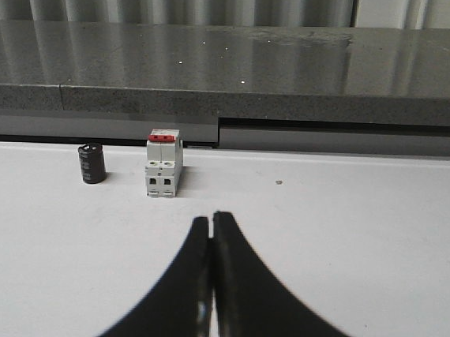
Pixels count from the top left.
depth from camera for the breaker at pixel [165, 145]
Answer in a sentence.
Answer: Along the camera's viewing axis, the breaker at pixel [165, 145] is 46.4 cm out.
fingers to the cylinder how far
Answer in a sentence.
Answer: From the fingertips, the distance to the cylinder comes to 40.3 cm.
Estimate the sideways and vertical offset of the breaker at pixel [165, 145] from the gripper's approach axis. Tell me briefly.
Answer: You'd move 5.8 cm left and 10.0 cm down.
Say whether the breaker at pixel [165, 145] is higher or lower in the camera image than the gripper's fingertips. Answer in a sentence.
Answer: In the camera image, the breaker at pixel [165, 145] appears higher than the gripper's fingertips.
